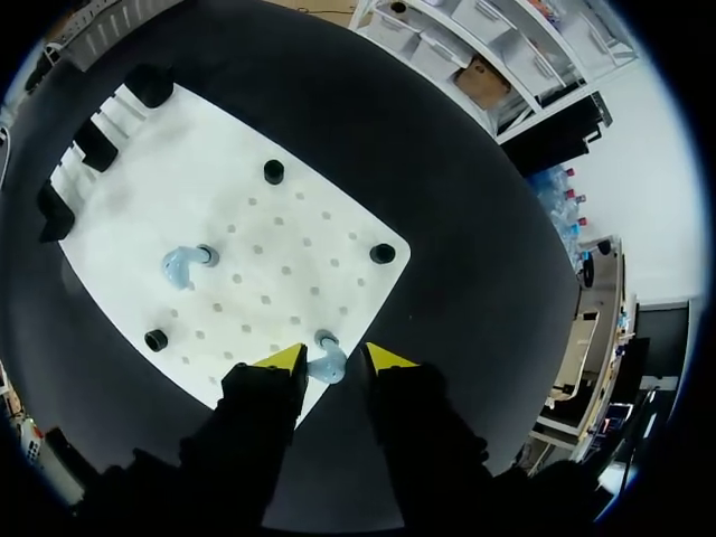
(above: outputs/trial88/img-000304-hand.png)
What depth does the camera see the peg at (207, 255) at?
approximately 10.6 cm

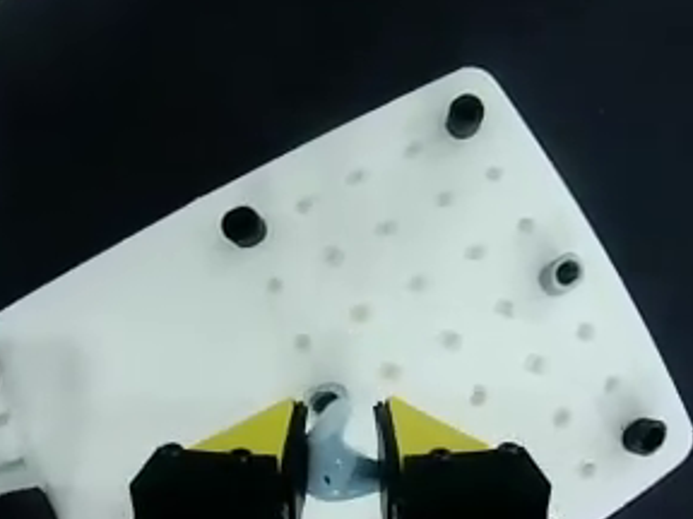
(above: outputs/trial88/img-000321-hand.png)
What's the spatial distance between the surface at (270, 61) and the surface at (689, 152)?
approximately 16.7 cm

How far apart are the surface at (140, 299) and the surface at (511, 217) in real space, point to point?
approximately 12.5 cm

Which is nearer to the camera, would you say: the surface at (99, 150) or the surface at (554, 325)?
the surface at (554, 325)

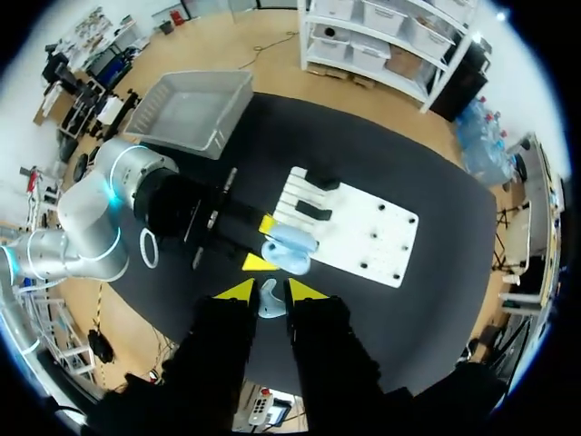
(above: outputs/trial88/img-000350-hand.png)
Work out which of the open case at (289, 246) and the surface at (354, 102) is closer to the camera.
the open case at (289, 246)

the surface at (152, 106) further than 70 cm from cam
no

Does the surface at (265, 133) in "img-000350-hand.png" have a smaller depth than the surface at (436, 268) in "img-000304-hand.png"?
no

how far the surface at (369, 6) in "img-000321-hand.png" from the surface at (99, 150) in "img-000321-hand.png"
approximately 12.2 cm

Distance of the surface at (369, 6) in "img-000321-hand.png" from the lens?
approximately 18.5 cm

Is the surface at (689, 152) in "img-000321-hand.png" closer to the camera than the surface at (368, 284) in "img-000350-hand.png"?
yes

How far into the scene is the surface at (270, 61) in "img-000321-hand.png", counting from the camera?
approximately 18.3 cm

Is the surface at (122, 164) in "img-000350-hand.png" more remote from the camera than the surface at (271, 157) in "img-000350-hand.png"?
no

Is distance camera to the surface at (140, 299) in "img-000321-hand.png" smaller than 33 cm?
yes

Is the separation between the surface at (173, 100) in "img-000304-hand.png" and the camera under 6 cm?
no

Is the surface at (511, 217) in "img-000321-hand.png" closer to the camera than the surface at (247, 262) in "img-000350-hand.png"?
yes

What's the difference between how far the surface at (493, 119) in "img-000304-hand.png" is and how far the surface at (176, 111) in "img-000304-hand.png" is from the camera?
approximately 102.7 cm

